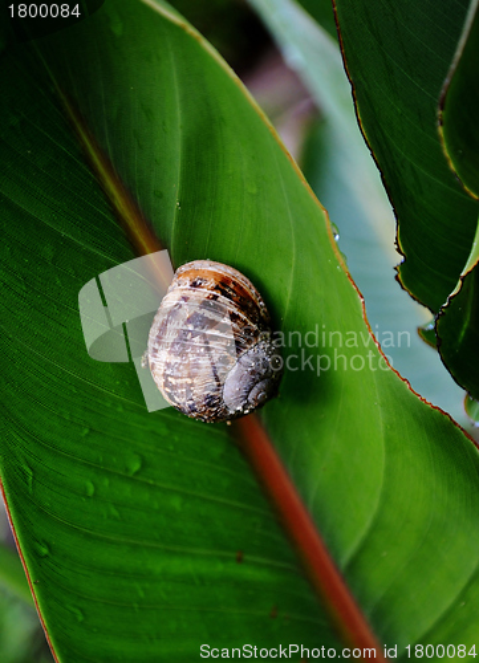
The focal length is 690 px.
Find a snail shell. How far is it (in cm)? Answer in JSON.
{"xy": [212, 344], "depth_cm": 13.0}
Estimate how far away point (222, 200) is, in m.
0.121
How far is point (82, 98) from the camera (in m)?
0.115
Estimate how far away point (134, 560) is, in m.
0.124
